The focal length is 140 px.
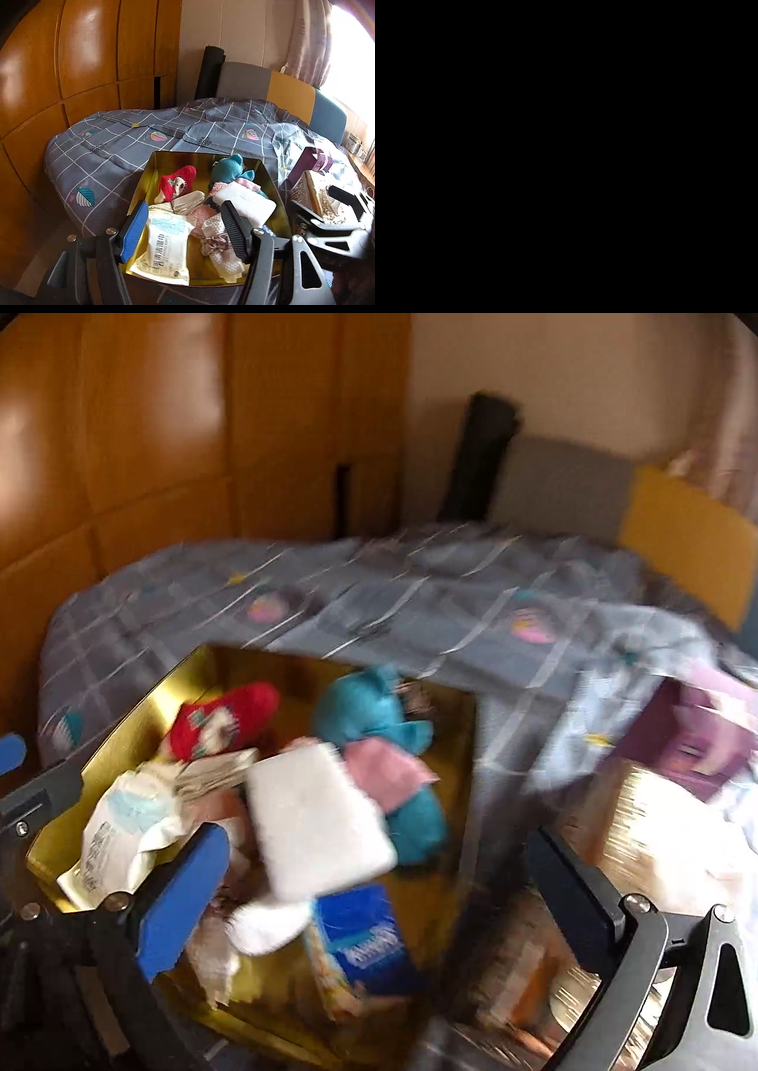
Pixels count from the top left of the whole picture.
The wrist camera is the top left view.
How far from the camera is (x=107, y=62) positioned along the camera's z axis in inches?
23.68

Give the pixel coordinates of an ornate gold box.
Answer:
(312, 194)

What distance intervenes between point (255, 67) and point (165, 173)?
1.042m

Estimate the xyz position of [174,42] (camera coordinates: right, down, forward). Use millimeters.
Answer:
(-92, -1169, 1017)

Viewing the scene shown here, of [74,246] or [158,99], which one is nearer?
[74,246]

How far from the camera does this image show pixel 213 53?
3.032ft

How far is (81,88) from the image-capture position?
0.541 meters

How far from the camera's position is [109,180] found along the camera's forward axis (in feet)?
1.071

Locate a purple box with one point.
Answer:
(309, 161)

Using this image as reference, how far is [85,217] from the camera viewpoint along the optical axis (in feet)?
0.799

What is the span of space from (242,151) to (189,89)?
46.78 inches

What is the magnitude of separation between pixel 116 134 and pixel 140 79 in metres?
0.655

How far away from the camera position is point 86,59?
475 millimetres

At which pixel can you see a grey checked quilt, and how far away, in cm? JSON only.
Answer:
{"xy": [116, 150], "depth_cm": 43.1}

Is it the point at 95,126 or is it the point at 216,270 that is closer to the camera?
the point at 216,270

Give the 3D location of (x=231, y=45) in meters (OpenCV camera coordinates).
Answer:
(0.424, -1.050, 0.911)

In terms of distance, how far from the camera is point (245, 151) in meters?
0.443

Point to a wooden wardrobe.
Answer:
(69,58)

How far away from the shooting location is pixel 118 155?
15.97 inches

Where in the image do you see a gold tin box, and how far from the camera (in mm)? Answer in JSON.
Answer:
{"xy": [163, 160], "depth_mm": 357}

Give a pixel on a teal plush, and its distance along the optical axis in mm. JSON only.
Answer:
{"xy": [228, 169], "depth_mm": 292}

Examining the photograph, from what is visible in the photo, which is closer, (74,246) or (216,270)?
(74,246)

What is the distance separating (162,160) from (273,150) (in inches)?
15.98
